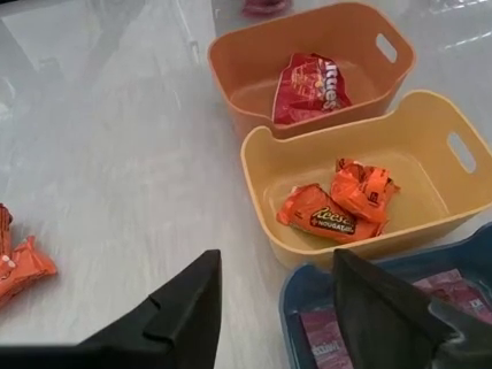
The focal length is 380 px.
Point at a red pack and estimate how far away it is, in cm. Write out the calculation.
Pixel: (310, 90)
Edge pixels: (276, 94), (341, 74)
Span in the image = √((341 − 276)² + (94 − 74)²) = 68 px
Physical span ≈ 5.9 cm
Depth = focal length × physical span ÷ span in the image = 380 × 5.9 ÷ 68 = 33.0 cm
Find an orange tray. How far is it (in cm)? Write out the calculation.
Pixel: (338, 30)
Edge pixels: (222, 93), (410, 46)
Span in the image = √((410 − 222)² + (93 − 46)²) = 194 px
Physical span ≈ 16.4 cm
Depth = focal length × physical span ÷ span in the image = 380 × 16.4 ÷ 194 = 32.1 cm
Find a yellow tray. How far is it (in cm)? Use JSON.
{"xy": [421, 141], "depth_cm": 28.9}
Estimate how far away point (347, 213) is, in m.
0.257
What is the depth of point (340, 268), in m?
0.101
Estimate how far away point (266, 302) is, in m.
0.259
